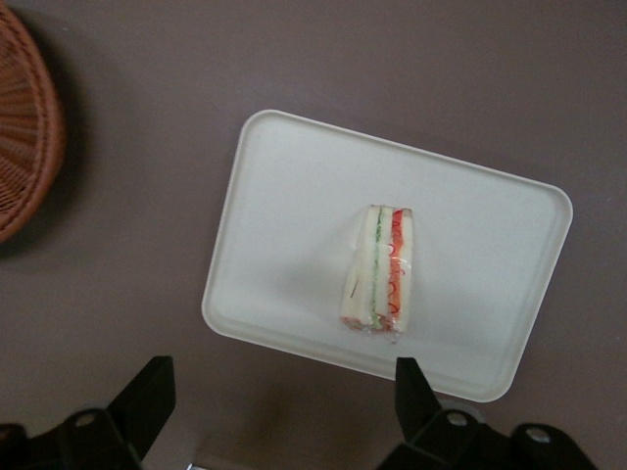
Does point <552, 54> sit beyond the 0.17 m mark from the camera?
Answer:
yes
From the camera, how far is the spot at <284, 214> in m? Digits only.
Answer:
0.427
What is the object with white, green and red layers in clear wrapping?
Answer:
It looks like a wrapped sandwich.
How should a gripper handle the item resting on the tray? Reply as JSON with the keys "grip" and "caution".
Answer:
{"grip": "Close gently on its two long sides and lift straight up", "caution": "It looks soft, so use light force to avoid squashing it or tearing the wrapping"}
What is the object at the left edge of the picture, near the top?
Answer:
It is a reddish-brown woven basket, only partly in view.
